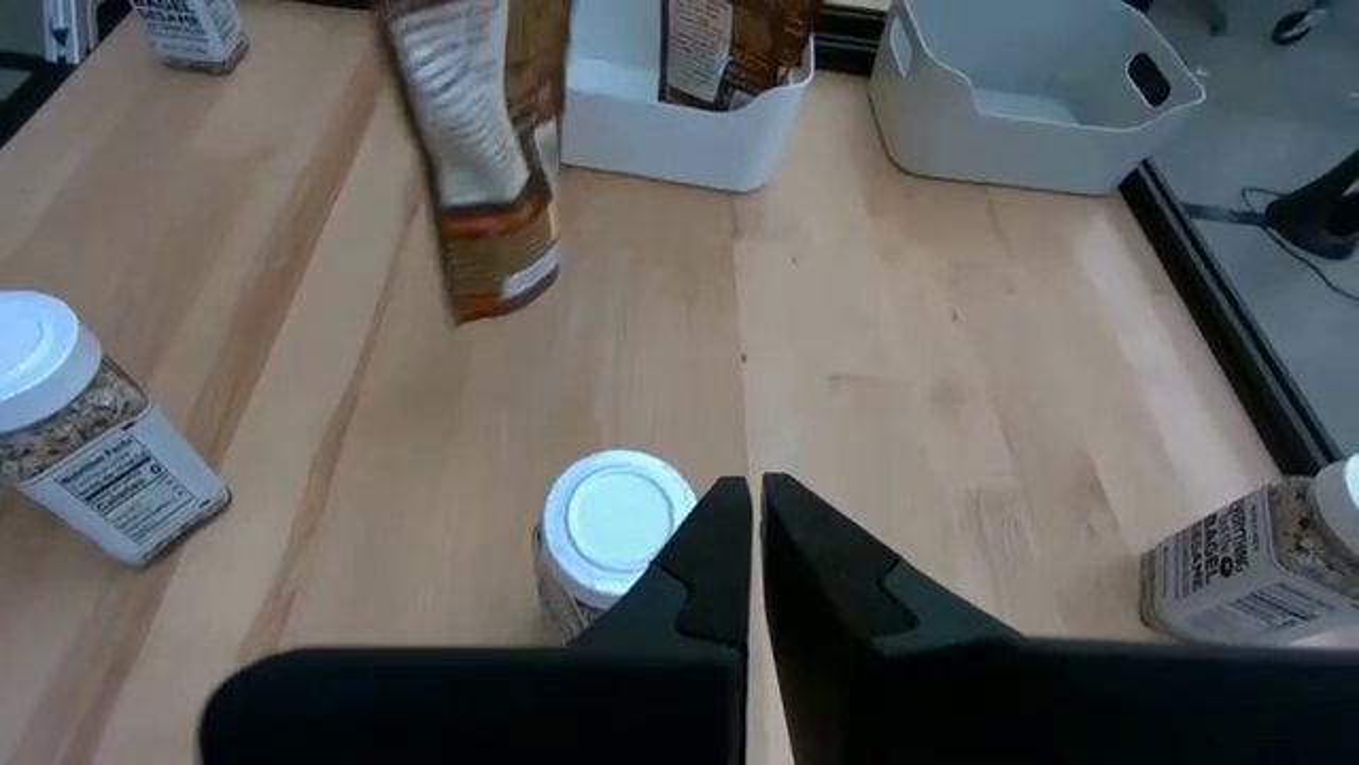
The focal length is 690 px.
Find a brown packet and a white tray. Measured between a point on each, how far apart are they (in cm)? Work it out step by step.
Brown packet: pixel (733, 41), depth ≈ 38.7 cm
White tray: pixel (629, 134), depth ≈ 41.6 cm
Offset across the image ≈ 7.5 cm
Depth offset = 41.6 − 38.7 = 2.9 cm
Total distance = √(offset across the image² + depth offset²) = √(7.5² + 2.9²) = 8.0 cm
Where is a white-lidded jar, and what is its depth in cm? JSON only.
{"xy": [100, 460], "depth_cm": 22.1}
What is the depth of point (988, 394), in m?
0.38
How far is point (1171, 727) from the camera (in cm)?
3.6
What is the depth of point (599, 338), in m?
0.36
